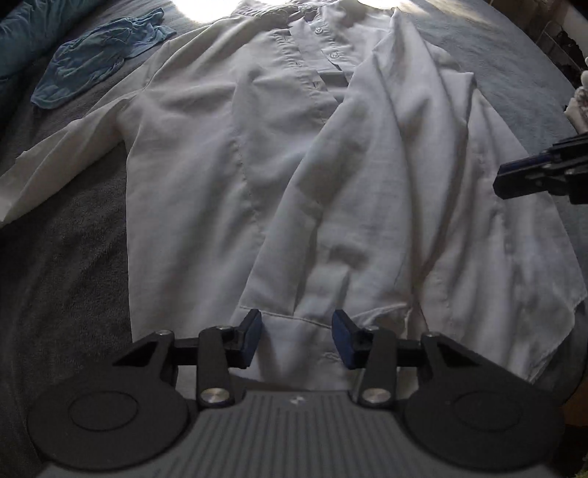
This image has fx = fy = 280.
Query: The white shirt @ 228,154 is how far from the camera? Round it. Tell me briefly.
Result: Close to 0.21 metres.
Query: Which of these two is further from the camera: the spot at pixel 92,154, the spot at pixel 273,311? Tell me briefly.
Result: The spot at pixel 92,154, by depth.
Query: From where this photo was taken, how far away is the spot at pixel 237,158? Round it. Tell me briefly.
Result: About 0.21 metres from the camera.
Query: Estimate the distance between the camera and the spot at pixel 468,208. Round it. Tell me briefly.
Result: About 0.21 metres from the camera.
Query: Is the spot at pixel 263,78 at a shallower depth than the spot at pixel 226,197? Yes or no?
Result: No
